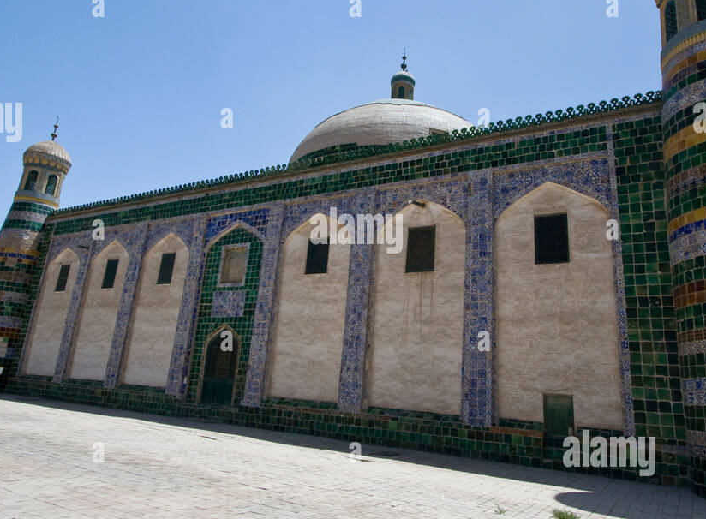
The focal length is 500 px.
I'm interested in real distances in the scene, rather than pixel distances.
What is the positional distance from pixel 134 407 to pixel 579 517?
46.3ft

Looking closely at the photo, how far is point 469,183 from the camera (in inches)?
482

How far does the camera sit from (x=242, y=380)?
14.0 m

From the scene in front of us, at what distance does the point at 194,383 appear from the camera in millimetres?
14981

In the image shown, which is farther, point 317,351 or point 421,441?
point 317,351

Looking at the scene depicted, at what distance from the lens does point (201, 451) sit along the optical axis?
912 centimetres

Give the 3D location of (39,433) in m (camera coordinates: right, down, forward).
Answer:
(-6.14, 3.42, 9.78)

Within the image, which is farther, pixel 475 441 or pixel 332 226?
pixel 332 226

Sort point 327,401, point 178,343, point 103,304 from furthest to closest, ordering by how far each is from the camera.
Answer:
1. point 103,304
2. point 178,343
3. point 327,401

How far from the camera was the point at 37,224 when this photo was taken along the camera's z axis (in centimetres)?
2163

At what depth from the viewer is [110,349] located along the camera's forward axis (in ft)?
56.7

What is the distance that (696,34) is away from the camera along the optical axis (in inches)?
382

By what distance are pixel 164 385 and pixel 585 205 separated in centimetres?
1293

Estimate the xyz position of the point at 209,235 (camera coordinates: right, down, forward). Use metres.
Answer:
(-4.76, -0.77, 16.65)

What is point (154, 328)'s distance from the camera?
54.5 feet

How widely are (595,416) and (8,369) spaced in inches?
824

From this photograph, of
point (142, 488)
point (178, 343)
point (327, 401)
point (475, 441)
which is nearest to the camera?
point (142, 488)

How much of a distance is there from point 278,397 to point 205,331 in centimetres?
356

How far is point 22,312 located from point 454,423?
18.5 m

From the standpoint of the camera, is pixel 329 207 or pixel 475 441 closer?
pixel 475 441

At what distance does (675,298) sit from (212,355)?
11948 millimetres

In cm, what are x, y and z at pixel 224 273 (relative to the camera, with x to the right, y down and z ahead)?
(-409, 46, 1589)

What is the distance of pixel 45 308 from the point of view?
20.1 metres
